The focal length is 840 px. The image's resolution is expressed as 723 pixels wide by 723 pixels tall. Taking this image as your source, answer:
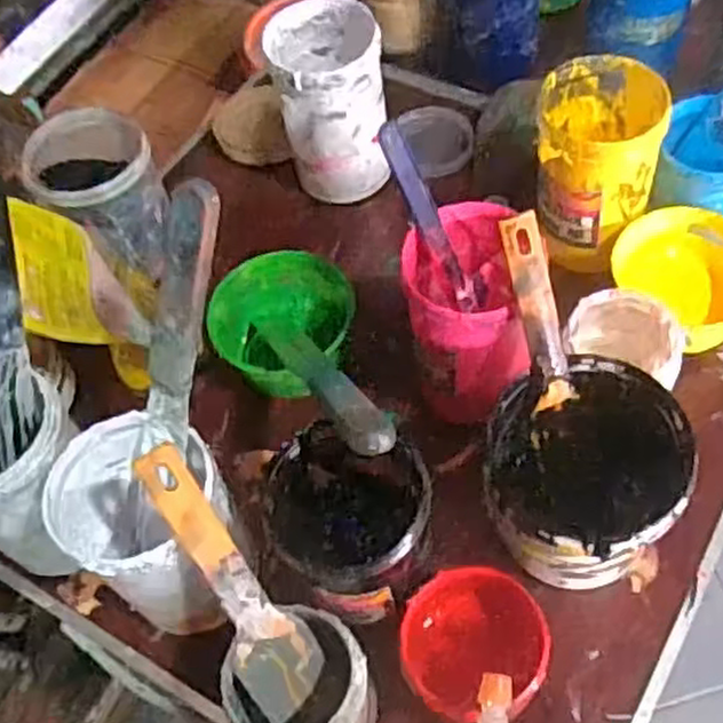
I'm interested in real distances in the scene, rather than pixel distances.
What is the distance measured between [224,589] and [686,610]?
31.5 cm

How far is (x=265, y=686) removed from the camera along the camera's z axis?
50.5 cm

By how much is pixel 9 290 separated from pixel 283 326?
0.831ft

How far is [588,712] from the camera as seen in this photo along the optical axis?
0.536 metres

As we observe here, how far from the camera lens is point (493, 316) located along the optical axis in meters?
0.531

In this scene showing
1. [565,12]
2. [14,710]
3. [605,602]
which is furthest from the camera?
[14,710]

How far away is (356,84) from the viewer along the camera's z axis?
2.274ft

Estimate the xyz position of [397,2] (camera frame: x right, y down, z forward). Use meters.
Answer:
(0.036, -0.350, 0.828)

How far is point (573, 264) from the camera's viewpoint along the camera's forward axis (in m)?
0.699

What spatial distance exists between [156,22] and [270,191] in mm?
1186

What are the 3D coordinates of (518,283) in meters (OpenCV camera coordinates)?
(0.096, -0.048, 0.508)

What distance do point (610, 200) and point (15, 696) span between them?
3.273 ft

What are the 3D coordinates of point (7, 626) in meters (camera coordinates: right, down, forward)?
(-0.477, 0.358, 1.165)

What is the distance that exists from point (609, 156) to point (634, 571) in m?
0.303

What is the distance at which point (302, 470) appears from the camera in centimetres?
51.5

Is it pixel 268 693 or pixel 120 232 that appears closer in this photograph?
pixel 268 693

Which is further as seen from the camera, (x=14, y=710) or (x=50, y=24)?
(x=50, y=24)

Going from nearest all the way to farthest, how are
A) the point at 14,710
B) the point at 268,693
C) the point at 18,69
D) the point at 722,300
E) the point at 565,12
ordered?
1. the point at 268,693
2. the point at 722,300
3. the point at 565,12
4. the point at 14,710
5. the point at 18,69

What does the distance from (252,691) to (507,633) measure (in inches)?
6.14

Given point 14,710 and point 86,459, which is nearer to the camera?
point 86,459

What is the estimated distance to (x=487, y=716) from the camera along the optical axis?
1.291ft

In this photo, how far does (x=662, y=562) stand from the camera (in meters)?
0.577

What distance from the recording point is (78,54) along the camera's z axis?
1848 mm
